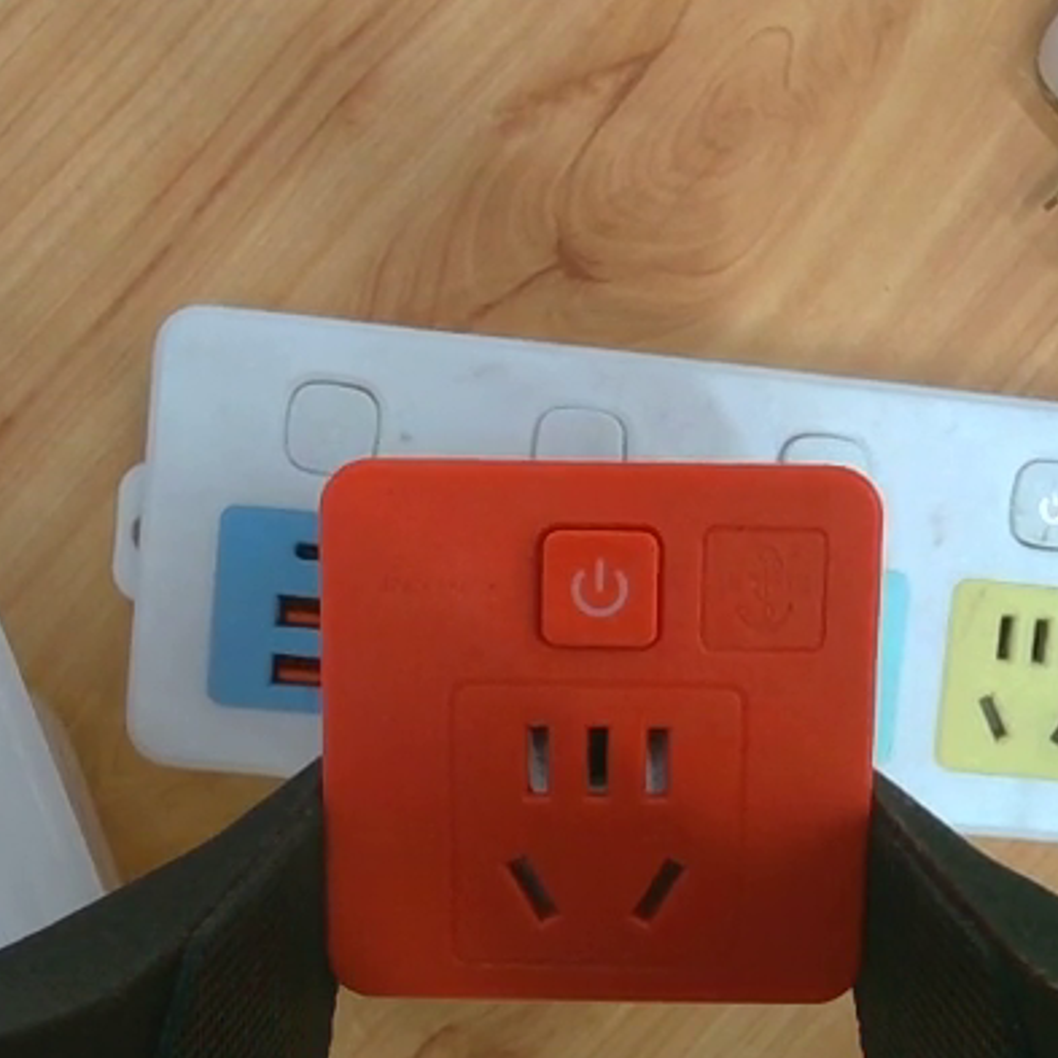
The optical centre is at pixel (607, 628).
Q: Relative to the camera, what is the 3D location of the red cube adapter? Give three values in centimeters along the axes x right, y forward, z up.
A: -0.1, 12.1, -1.1
